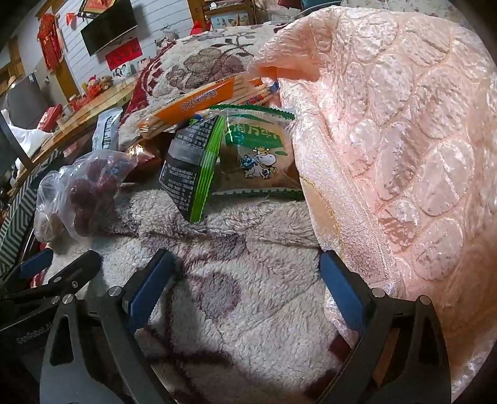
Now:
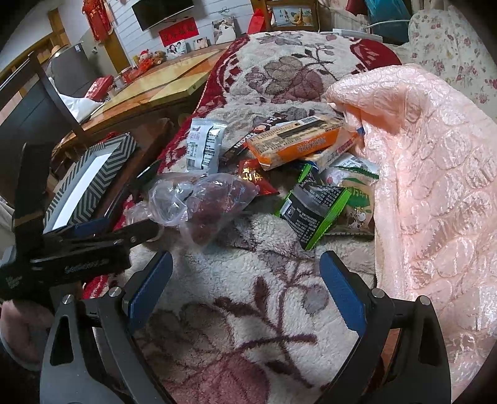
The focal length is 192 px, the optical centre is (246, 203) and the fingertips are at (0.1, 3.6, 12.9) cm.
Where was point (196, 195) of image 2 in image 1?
[71, 174]
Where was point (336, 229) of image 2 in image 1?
[231, 184]
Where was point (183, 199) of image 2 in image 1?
[64, 184]
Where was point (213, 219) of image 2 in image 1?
[89, 201]
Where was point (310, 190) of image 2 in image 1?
[178, 135]
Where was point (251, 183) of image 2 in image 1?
[129, 155]
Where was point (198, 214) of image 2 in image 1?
[70, 195]
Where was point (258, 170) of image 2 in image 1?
[143, 143]
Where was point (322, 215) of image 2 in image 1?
[196, 163]
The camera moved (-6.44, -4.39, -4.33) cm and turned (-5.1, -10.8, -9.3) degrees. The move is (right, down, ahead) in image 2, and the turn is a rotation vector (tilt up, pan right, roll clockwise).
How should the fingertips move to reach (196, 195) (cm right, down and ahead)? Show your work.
Match in image 1: (71, 174)
Lens distortion: too large to triangulate
Depth by eye ≈ 16.4 cm
Right of the camera = (x − centre x) × depth / focal length = (196 − 246) × 16.4 / 192 = -4.3 cm
Down from the camera = (y − centre y) × depth / focal length = (195 − 203) × 16.4 / 192 = -0.7 cm
Offset = (right, down, depth) − fingertips = (-4.3, -0.7, 16.4) − (0.1, 3.6, 12.9) = (-4.4, -4.3, 3.5) cm
Would closing now pinch that exact spot? no
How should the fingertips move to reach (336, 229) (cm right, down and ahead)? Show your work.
Match in image 1: (231, 184)
Lens distortion: too large to triangulate
Depth by eye ≈ 15.4 cm
Right of the camera ≈ 7.9 cm
Down from the camera ≈ 2.3 cm
Offset = (right, down, depth) − fingertips = (7.9, 2.3, 15.4) − (0.1, 3.6, 12.9) = (7.8, -1.3, 2.5) cm
Would closing now pinch that exact spot? no
